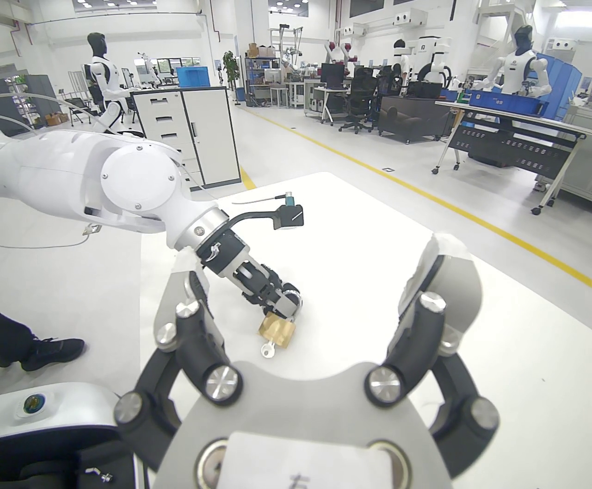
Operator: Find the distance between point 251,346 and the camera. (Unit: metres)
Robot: 0.306
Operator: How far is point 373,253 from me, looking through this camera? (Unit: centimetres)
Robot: 44.4
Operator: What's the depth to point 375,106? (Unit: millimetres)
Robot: 4256
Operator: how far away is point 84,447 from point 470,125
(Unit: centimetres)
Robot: 347.6
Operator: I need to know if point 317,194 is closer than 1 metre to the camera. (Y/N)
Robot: Y
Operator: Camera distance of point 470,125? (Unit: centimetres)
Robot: 230.8
